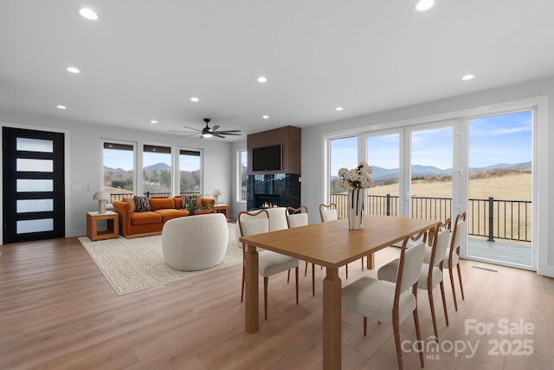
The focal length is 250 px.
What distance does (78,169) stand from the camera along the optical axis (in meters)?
5.65

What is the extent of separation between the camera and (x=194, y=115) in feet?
16.7

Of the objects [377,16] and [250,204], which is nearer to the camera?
[377,16]

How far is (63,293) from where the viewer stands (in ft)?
8.83

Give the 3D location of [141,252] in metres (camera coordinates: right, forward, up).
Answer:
(-2.29, 4.23, -1.14)

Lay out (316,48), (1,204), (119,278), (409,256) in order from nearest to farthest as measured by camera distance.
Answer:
(409,256) < (316,48) < (119,278) < (1,204)

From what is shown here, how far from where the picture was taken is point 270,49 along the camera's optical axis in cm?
255

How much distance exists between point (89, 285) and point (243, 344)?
7.19 ft

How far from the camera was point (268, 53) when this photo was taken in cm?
262

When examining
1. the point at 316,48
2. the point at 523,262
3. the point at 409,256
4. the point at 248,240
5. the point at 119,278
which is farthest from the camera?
the point at 523,262

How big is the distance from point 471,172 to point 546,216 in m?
1.01

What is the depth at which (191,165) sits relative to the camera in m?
7.59

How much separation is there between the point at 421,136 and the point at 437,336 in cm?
341

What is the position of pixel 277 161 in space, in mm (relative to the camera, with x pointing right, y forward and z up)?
(11, 6184, 577)

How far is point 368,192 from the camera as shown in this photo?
5141mm

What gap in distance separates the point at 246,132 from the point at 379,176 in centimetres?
359

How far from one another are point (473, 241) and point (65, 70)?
698cm

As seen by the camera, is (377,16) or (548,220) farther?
(548,220)

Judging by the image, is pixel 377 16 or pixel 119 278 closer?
pixel 377 16

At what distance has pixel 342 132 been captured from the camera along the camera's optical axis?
5352mm

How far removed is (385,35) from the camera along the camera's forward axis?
229 cm

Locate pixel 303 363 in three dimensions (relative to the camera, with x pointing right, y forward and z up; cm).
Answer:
(17, 165, -118)

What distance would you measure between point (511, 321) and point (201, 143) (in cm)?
737
